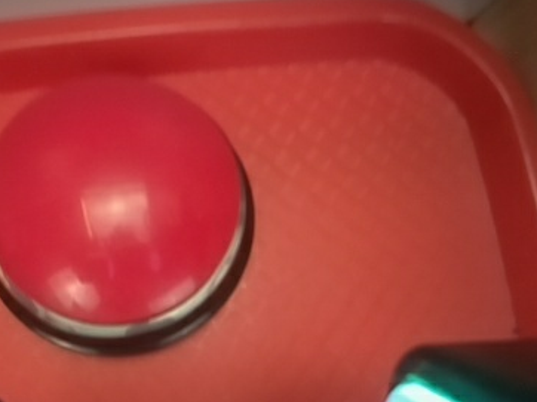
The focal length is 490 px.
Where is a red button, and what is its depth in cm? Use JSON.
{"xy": [117, 199], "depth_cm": 12.6}
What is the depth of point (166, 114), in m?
0.134
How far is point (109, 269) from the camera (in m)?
0.125
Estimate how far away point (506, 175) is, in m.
0.175
